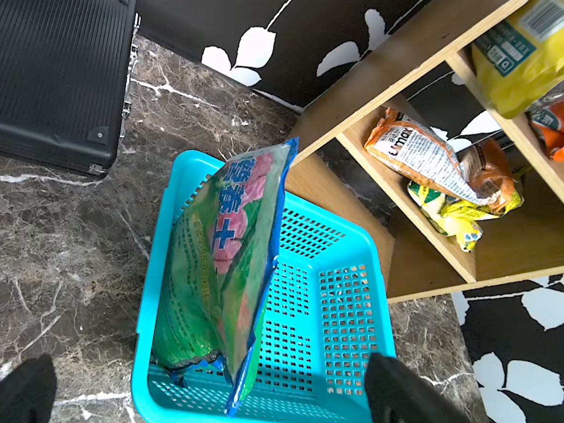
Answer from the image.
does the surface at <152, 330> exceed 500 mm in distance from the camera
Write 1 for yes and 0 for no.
0

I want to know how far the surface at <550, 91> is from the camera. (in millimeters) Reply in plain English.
Looks like 327 mm.

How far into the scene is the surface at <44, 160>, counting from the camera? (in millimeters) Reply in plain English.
Estimated at 319 mm.

